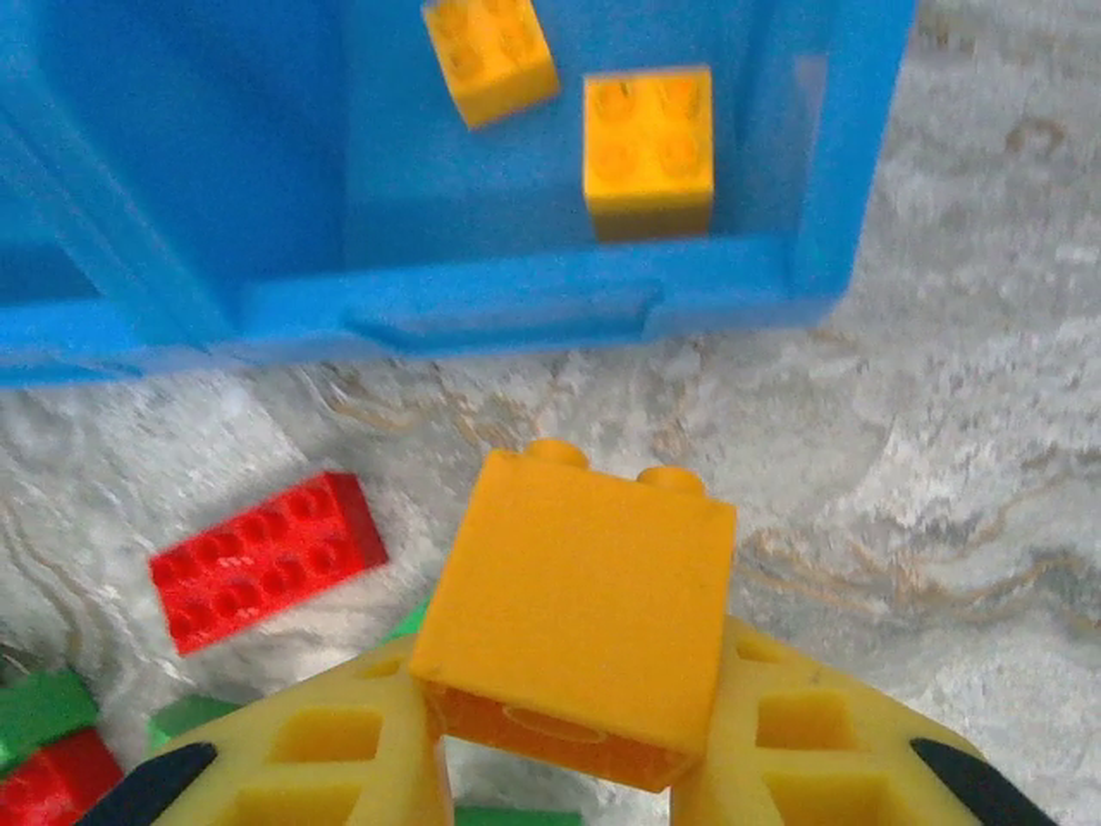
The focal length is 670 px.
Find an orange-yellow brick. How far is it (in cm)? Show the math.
Pixel: (487, 42)
Edges: (442, 69), (542, 33)
Size in pixels = sqrt((542 - 442)^2 + (69 - 33)^2) = 106 px
True size ≈ 3.1 cm
Distance = focal length * true size / size in pixels = 670 * 3.1 / 106 = 19.6 cm
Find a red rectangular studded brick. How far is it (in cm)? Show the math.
Pixel: (303, 541)
Edges: (164, 605), (369, 511)
Size in pixels = sqrt((369 - 164)^2 + (605 - 511)^2) = 226 px
True size ≈ 6.5 cm
Distance = focal length * true size / size in pixels = 670 * 6.5 / 226 = 19.3 cm
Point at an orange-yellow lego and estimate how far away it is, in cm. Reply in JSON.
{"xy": [572, 637], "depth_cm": 7.1}
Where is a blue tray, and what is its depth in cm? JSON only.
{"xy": [246, 181], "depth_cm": 17.0}
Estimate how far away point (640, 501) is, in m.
0.080
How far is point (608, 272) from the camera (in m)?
0.149
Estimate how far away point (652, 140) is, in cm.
16.5
